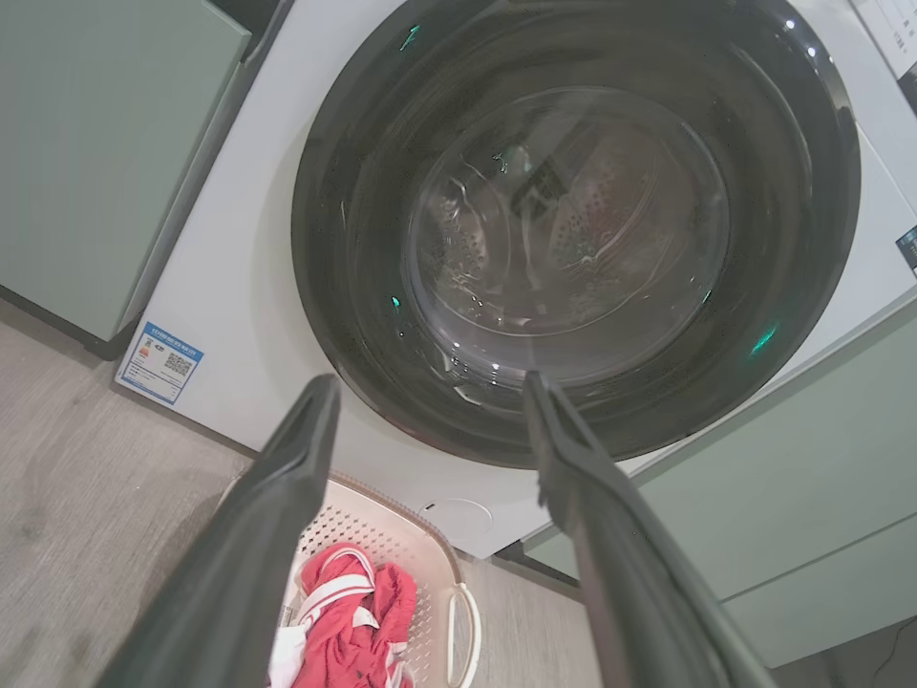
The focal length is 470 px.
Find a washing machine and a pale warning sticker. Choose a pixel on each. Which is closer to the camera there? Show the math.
Washing machine: at (618, 194), depth ≈ 43.6 cm
Pale warning sticker: at (163, 359), depth ≈ 55.9 cm
Depths: 43.6 < 55.9
Answer: washing machine
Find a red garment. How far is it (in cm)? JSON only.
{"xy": [346, 662], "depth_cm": 48.8}
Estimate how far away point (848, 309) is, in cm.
46.2
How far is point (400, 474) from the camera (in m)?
0.65
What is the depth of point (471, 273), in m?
0.50
